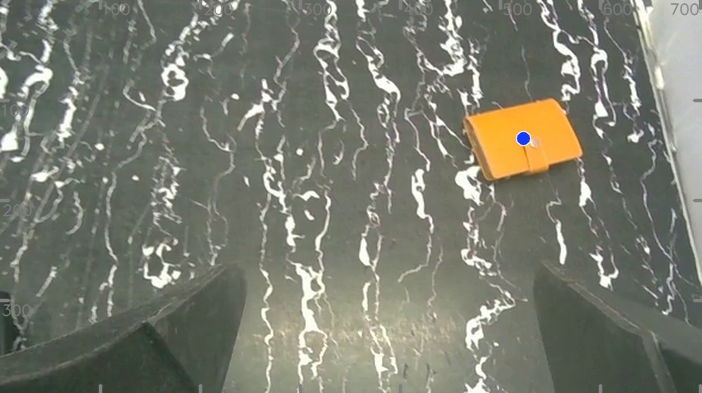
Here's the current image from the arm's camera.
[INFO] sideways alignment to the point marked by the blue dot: 13.8cm right
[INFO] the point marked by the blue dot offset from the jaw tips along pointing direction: 31.1cm
